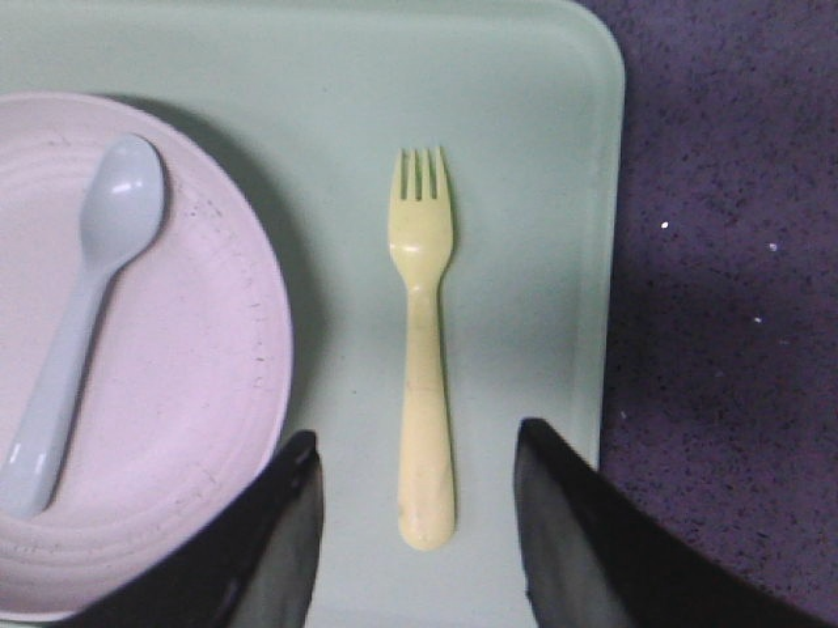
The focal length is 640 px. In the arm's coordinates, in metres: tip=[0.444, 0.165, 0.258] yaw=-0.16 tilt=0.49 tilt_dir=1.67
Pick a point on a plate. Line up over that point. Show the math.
Plate: at (172, 380)
Where the gripper would land: (477, 417)
Offset right in the image ~ -0.121 m
Offset up in the image ~ 0.017 m
Image right, in the arm's axes = (cos(yaw), sin(yaw)) = (cos(-0.16), sin(-0.16)) = (0.987, -0.159)
Image up, in the arm's axes = (-sin(yaw), cos(yaw)) = (0.159, 0.987)
Move = offset right * image right + offset up * image up = -0.121 * (0.987, -0.159) + 0.017 * (0.159, 0.987) = (-0.117, 0.036) m
New position = tip + move = (0.444, 0.165) + (-0.117, 0.036) = (0.327, 0.201) m
Distance to move = sqrt((-0.117)**2 + 0.036**2) = 0.122 m
Lined up already (within 0.02 m)? 0.122 >= 0.02, so no
